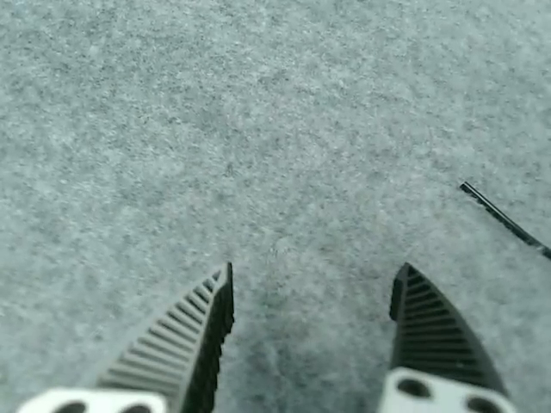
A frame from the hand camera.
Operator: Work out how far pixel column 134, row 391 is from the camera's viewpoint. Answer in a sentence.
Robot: In this image, the depth of pixel column 134, row 391 is roughly 7 cm.
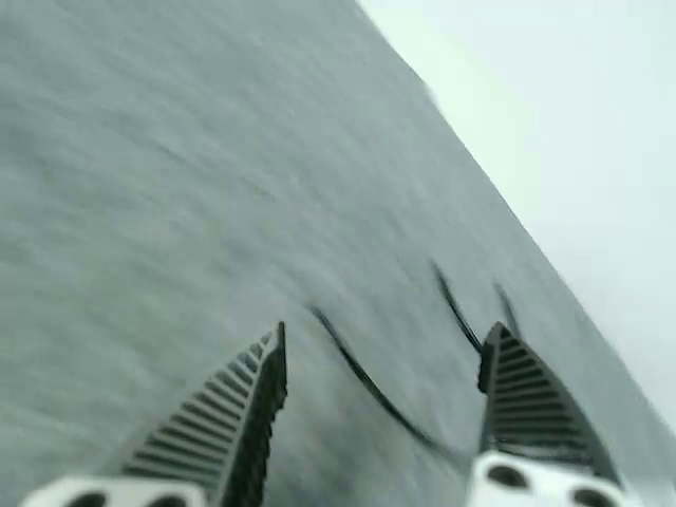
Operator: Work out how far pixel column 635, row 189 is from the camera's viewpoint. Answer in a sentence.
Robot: In this image, the depth of pixel column 635, row 189 is roughly 41 cm.
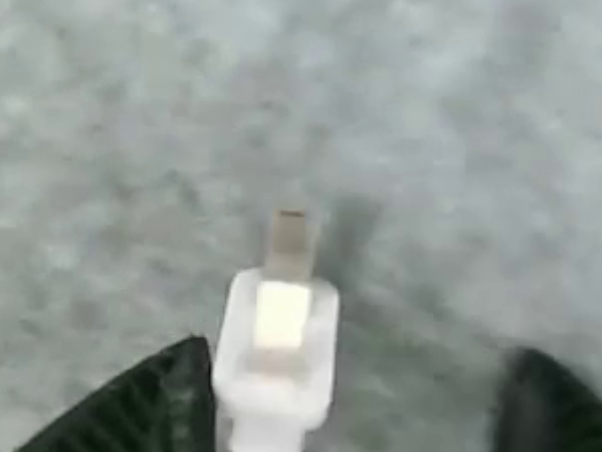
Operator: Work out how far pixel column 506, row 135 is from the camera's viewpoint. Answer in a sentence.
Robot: In this image, the depth of pixel column 506, row 135 is roughly 11 cm.
